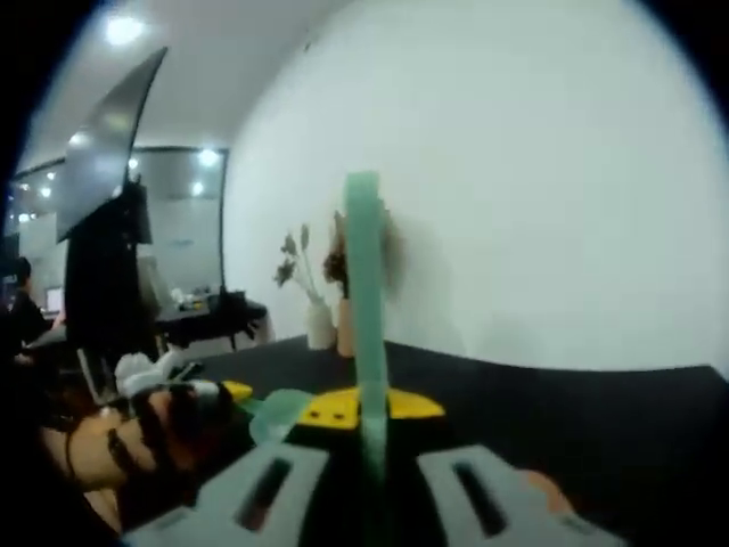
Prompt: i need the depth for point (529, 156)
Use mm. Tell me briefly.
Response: Maybe 356 millimeters.

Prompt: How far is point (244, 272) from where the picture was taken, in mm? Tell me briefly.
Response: Its depth is about 1522 millimeters.

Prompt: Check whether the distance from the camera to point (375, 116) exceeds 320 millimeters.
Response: Yes.

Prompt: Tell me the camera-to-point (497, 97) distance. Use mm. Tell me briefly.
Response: 367 millimeters.

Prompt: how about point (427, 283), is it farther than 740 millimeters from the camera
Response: No.

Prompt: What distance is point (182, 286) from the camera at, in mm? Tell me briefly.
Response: 1730 millimeters.

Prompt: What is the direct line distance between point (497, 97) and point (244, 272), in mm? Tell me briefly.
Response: Looks like 1703 millimeters.

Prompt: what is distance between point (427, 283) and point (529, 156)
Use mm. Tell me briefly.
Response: My estimate is 367 millimeters.

